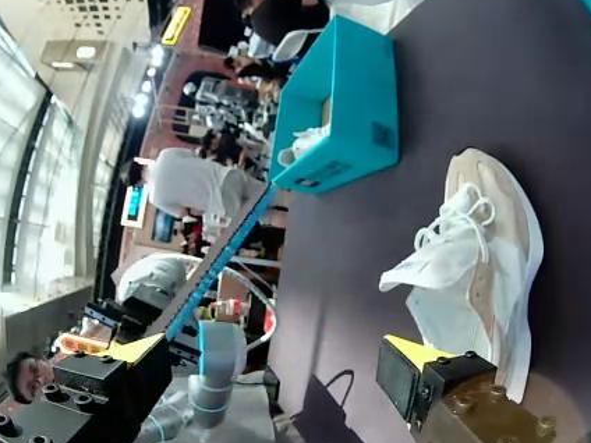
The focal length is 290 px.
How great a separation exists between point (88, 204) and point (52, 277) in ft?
6.52

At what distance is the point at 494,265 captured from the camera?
21.0cm

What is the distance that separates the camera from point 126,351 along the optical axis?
3.14 inches

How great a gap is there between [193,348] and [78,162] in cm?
716.4

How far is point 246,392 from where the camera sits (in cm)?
87.5

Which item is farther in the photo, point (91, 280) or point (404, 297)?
point (91, 280)

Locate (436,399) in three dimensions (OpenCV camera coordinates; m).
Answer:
(0.042, 0.050, 0.066)

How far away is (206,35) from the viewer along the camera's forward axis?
17.919 ft

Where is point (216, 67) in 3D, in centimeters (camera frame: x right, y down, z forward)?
(-177.4, -362.4, 601.3)

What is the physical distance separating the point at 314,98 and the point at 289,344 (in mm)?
739

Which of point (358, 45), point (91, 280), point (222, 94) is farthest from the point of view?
point (91, 280)

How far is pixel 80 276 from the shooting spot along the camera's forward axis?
19.156 feet

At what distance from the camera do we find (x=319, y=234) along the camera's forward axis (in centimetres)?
75.9

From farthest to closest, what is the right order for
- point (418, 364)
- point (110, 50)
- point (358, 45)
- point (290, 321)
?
1. point (110, 50)
2. point (290, 321)
3. point (358, 45)
4. point (418, 364)

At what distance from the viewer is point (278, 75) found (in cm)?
419.4

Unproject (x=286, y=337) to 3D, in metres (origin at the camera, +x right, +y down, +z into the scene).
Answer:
(-0.024, 0.354, 0.845)

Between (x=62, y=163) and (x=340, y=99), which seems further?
(x=62, y=163)

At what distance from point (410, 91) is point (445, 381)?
1.713 ft

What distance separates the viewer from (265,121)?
4425mm

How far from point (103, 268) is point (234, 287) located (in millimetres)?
5470

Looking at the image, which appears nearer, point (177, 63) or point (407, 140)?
point (407, 140)

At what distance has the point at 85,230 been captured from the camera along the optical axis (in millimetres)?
5743

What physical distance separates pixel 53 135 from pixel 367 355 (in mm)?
7233
